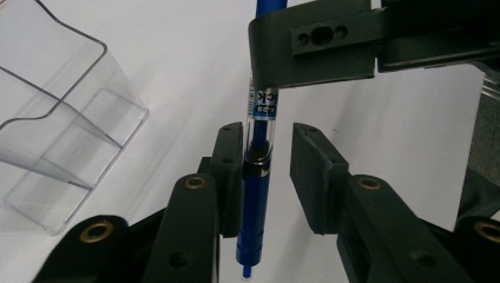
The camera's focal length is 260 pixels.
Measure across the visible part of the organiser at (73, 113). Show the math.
Actual size ≈ 14.1 cm
Edge pixels: (73, 28), (73, 215)
Size in pixels = 215 − 28 = 187 px
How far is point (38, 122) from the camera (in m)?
0.136
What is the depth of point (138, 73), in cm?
25.4
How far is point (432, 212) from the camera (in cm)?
21.9
